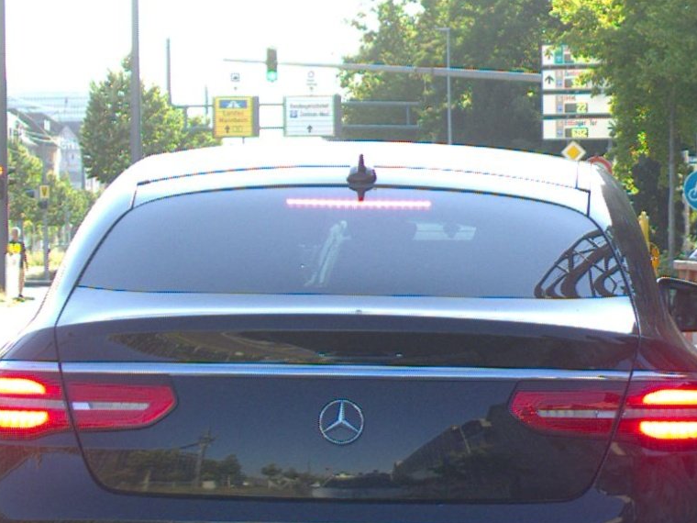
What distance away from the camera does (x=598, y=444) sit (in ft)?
23.2

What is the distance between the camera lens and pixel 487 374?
6.97m

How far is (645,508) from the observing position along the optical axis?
694 centimetres

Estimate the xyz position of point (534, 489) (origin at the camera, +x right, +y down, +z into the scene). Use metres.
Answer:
(0.41, 0.50, 6.96)

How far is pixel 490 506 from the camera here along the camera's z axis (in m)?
7.03

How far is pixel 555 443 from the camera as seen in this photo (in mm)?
6947

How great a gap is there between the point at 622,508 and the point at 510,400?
1.15 feet

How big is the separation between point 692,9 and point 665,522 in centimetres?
3729

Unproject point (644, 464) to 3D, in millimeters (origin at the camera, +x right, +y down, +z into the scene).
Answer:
(657, 449, 6961)

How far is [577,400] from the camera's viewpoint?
7015 mm

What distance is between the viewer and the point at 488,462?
6.99 m

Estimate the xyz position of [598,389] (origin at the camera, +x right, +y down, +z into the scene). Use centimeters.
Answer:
(56, 29, 706)

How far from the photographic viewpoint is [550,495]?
6.87 m

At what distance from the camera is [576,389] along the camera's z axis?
278 inches

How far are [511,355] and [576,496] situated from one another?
0.35 m

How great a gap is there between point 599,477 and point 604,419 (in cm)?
14
